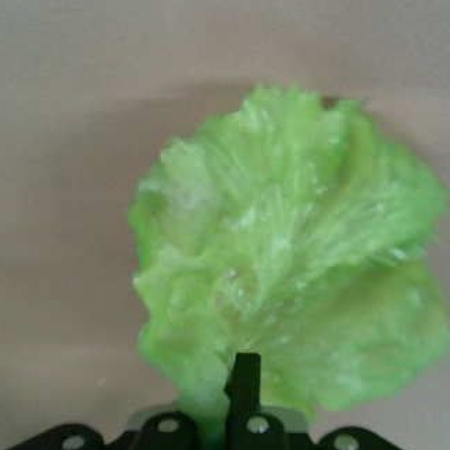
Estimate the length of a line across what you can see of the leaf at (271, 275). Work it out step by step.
Physical span ≈ 9.7 cm
Edges: (150, 363), (426, 164)
Span in the image = √((426 − 150)² + (363 − 164)²) = 340 px
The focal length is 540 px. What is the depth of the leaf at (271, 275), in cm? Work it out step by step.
Distance = focal length × physical span ÷ span in the image = 540 × 9.7 ÷ 340 = 15.4 cm
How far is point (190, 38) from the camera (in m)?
0.15
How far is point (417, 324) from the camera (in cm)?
15.2
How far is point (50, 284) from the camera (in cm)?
19.0
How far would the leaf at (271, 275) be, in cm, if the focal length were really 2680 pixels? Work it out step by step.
Distance = focal length × physical span ÷ span in the image = 2680 × 9.7 ÷ 340 = 76.5 cm
